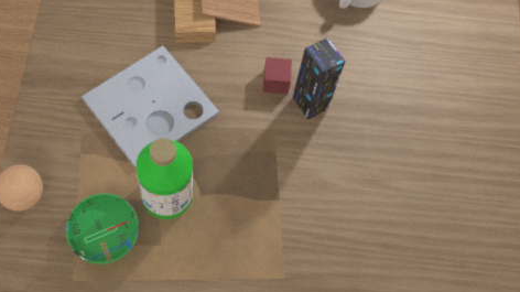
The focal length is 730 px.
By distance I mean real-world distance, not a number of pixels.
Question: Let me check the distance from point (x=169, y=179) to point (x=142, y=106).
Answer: 7.4 in

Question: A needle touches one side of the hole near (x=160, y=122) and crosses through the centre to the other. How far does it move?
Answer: 1.5 in

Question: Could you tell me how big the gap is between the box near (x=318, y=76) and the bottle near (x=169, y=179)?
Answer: 7.5 in

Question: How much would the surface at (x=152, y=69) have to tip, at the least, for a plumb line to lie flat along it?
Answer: 89 degrees

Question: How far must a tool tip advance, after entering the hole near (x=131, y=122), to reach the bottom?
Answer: 0.2 in

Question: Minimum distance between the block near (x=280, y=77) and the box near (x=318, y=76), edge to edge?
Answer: 0.3 in

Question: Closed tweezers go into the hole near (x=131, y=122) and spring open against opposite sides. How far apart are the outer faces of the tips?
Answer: 0.6 in

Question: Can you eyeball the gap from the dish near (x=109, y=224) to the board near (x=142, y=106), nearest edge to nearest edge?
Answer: 1.9 in

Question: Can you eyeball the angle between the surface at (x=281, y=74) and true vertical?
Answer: 89 degrees

